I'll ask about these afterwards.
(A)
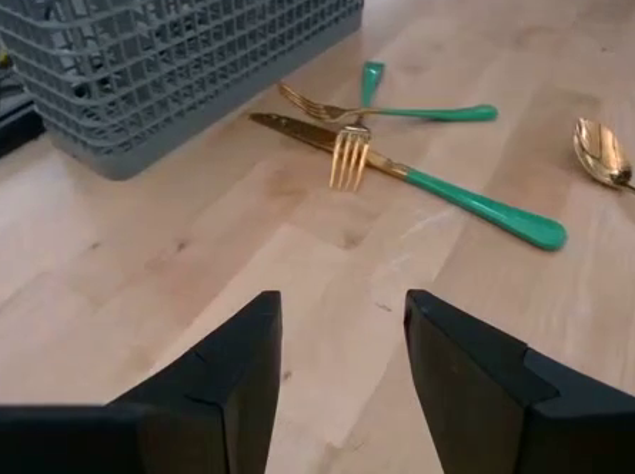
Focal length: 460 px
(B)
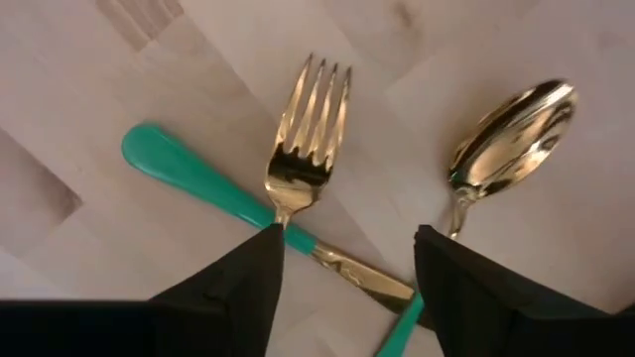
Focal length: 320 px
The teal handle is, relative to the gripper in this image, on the left.
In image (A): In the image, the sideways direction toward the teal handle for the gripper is right.
